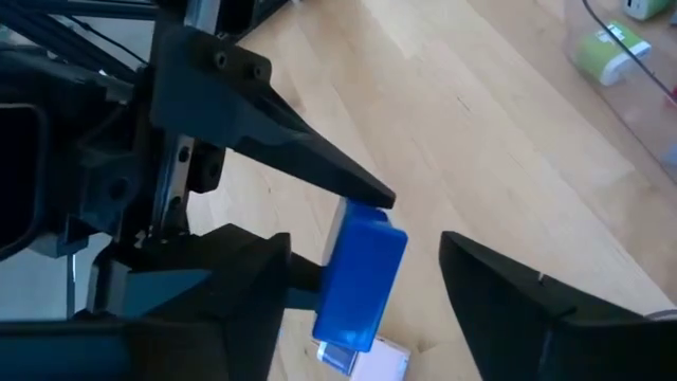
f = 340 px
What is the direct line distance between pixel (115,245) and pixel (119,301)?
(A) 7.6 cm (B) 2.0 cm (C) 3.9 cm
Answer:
B
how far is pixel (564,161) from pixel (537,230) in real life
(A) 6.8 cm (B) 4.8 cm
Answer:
A
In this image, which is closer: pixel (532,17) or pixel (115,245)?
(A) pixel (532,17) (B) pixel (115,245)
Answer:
B
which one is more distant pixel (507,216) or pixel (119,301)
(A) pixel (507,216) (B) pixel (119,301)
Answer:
A
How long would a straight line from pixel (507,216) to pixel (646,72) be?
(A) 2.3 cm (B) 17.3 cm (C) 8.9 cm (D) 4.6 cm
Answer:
B
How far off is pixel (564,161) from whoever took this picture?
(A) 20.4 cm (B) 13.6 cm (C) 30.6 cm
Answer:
C
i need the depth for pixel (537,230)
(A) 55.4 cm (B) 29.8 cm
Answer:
B
